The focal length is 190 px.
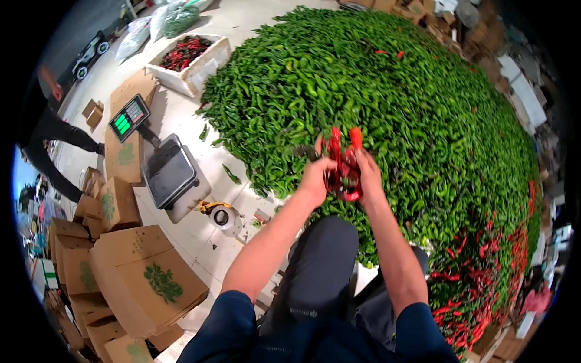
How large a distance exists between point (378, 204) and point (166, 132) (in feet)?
3.890

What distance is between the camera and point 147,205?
2.678ft

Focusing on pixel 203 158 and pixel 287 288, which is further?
pixel 203 158

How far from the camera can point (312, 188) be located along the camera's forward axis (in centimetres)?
38.7

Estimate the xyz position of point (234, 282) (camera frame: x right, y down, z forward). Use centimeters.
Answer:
(-11.4, 18.6, 29.7)

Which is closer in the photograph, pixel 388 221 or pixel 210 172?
pixel 388 221

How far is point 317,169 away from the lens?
1.254 feet

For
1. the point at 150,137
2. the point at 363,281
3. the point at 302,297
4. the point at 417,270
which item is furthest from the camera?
the point at 150,137

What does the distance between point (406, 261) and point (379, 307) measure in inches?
9.61

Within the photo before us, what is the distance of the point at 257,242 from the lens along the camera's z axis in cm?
34.5

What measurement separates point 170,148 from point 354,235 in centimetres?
93.6

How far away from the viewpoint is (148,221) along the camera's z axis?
0.793m

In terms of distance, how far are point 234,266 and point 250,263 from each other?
0.108 ft

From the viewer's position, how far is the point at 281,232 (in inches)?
14.33

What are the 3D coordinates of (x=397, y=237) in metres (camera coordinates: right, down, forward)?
(0.218, 0.117, 0.346)

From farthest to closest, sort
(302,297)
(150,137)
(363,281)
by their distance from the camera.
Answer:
(150,137) → (363,281) → (302,297)

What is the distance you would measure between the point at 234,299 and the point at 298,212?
0.706 ft

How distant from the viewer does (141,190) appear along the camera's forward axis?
815 millimetres

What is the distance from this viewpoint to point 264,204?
84.6cm

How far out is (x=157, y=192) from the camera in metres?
0.758

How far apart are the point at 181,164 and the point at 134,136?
471 mm

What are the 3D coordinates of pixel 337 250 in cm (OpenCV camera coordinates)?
(8.9, 14.5, 37.3)
